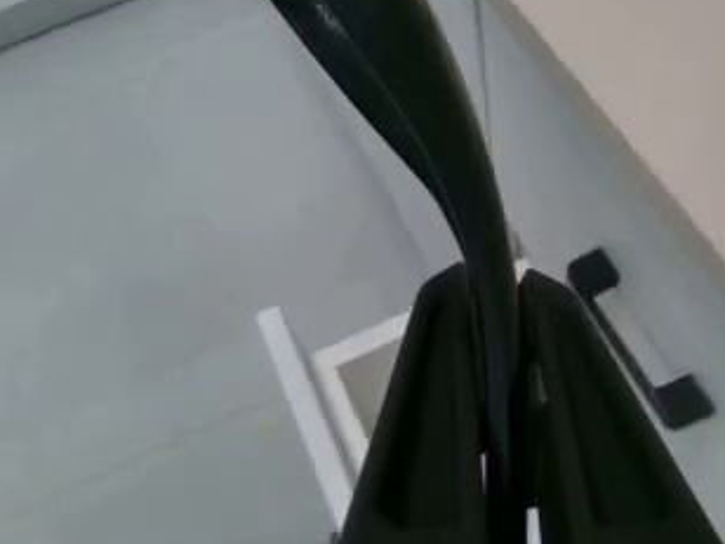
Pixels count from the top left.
### How far back from the lens is the point at <721, 450> in m?
0.33

### How far back from the lens is the point at <147, 264> in m?
1.29

### How far back from the lens is the point at <161, 523> in m?
1.07

### How far back from the lens is the point at <76, 52> in m?
1.60

### How far back from the lens is the point at <52, 401> in m?
1.22

### How far back from the lens is the point at <175, 107> in m?
1.44

### I'd like the distance from the camera to the point at <128, 12>. Use m.
1.61

### Next, the distance between the point at <161, 523> and the point at <76, 52>. Use m.
0.98

